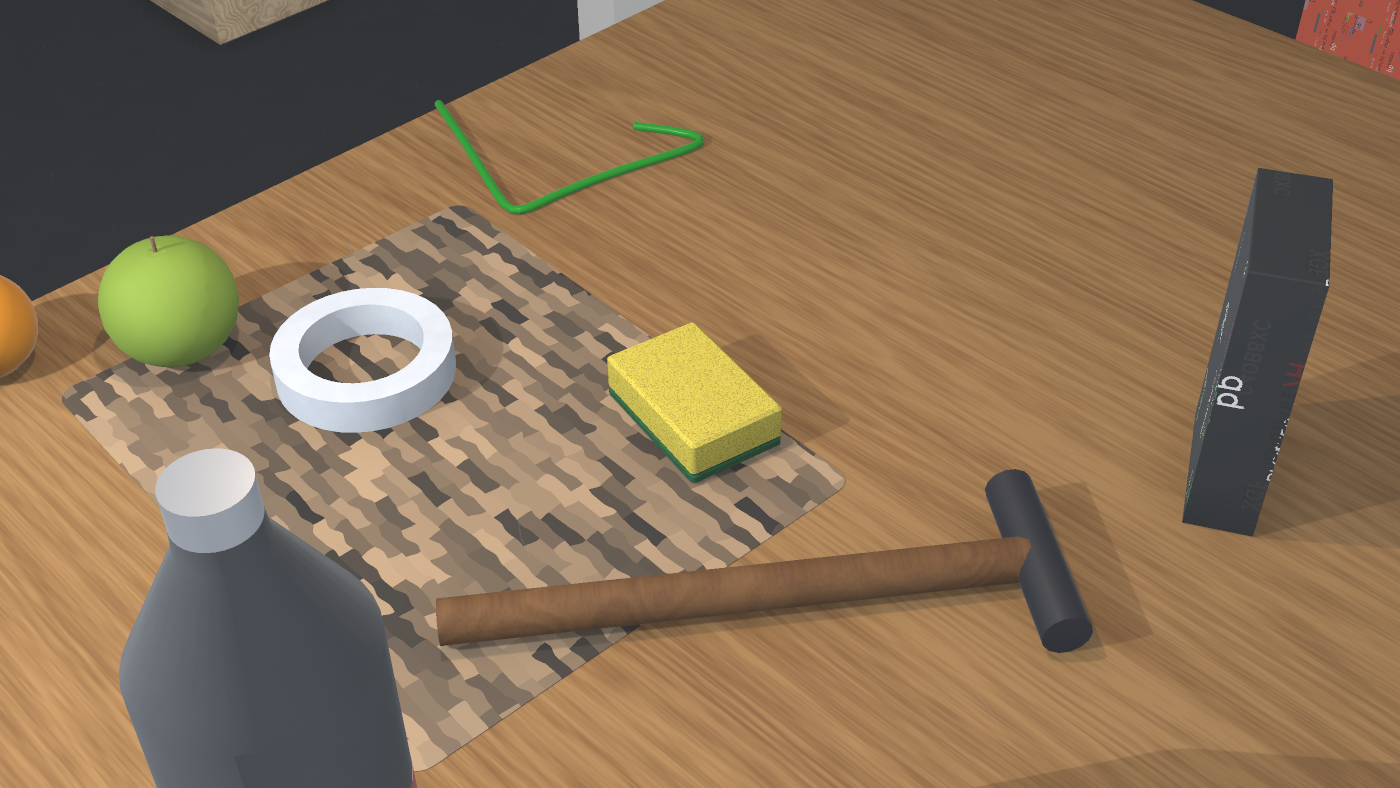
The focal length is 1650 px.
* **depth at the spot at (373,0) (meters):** 2.788
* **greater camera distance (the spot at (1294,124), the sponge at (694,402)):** spot at (1294,124)
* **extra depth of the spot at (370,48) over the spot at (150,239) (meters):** 1.681
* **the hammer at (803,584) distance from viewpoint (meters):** 0.858
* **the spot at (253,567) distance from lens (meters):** 0.514
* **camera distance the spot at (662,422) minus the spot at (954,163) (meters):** -0.247
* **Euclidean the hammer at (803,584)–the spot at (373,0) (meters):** 2.164
